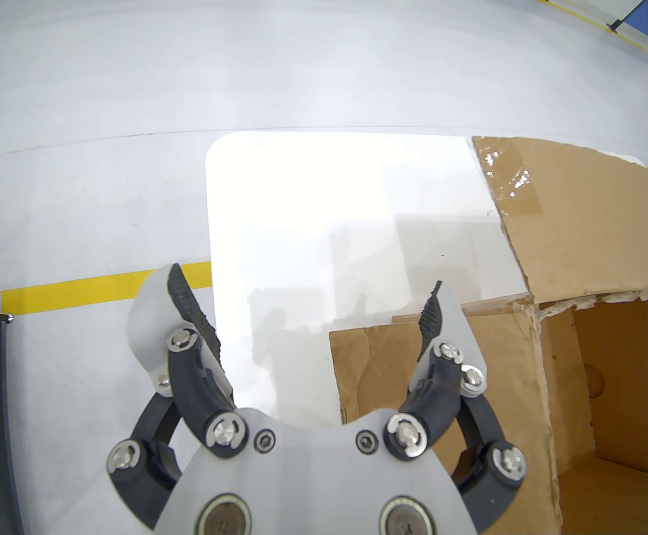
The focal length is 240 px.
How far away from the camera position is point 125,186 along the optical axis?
94.5 cm

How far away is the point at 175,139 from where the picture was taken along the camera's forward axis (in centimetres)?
101.9

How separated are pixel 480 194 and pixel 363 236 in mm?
213

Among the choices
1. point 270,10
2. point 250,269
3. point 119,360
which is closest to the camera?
point 250,269

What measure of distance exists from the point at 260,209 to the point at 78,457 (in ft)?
3.48

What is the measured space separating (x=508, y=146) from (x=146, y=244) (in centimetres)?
108.6

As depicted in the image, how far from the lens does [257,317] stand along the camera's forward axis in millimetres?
256

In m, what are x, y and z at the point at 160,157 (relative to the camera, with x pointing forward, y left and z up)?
(0.992, 0.651, 0.492)

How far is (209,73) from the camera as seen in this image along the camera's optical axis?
1124mm

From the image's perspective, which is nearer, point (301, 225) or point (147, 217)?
point (301, 225)

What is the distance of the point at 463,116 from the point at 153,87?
5.412ft

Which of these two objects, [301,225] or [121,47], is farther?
[121,47]

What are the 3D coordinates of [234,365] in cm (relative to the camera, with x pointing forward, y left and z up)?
(24.0, 8.1, -9.1)

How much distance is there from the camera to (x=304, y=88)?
46.98 inches

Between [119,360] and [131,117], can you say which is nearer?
[119,360]

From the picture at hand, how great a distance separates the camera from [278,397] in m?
0.24

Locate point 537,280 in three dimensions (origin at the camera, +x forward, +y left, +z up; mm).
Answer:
(133, -128, -4)

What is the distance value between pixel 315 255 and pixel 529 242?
0.20 m

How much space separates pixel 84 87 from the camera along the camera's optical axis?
1.01m

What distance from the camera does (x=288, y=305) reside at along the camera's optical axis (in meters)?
0.27

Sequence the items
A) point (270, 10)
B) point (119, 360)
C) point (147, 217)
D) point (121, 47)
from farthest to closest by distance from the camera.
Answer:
point (270, 10) > point (121, 47) > point (147, 217) > point (119, 360)

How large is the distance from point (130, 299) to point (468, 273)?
40.77 inches

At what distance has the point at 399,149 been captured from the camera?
1.148 ft
